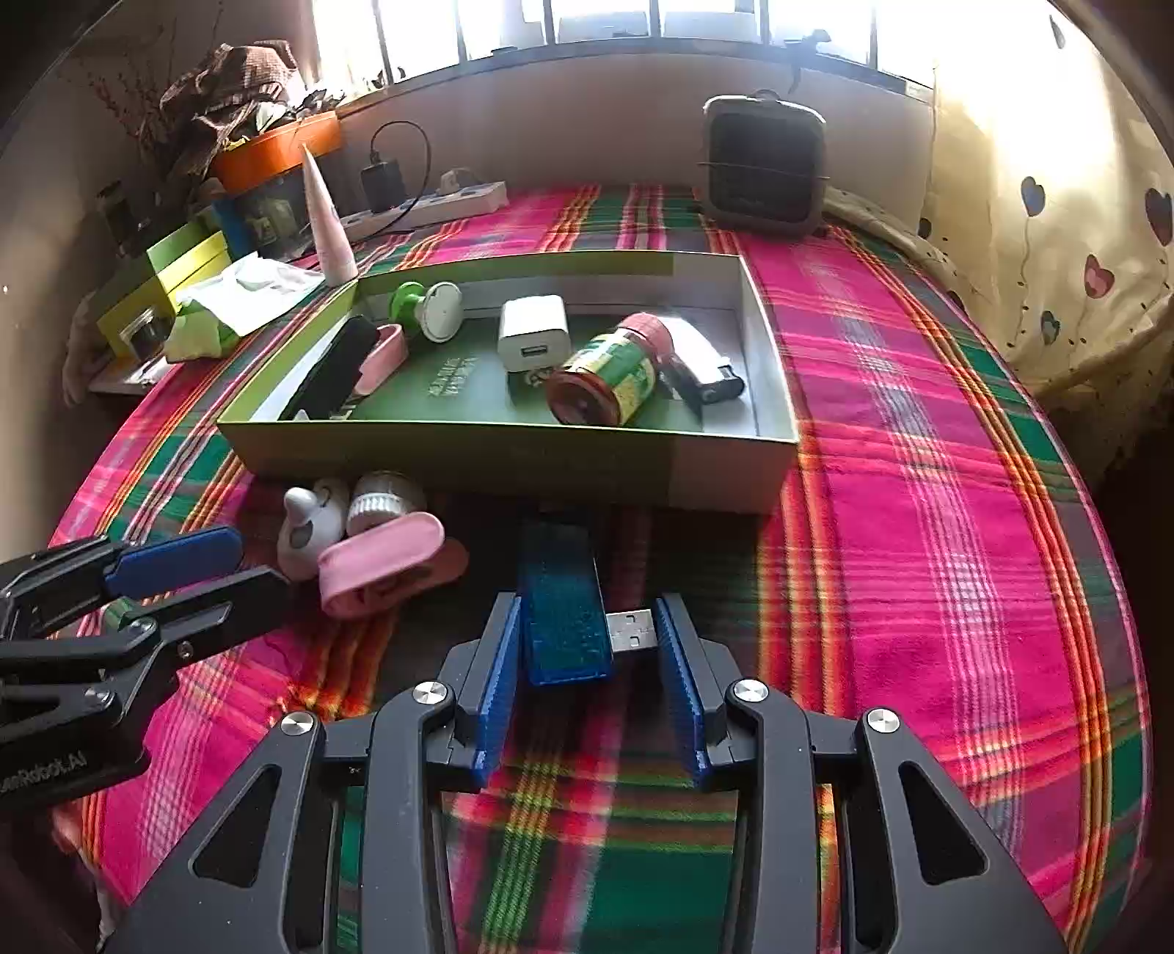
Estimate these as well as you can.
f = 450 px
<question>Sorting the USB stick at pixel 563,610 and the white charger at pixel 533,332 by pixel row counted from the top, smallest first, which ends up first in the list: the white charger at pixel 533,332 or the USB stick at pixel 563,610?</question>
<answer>the white charger</answer>
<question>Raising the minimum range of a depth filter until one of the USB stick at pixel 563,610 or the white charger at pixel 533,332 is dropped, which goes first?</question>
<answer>the USB stick</answer>
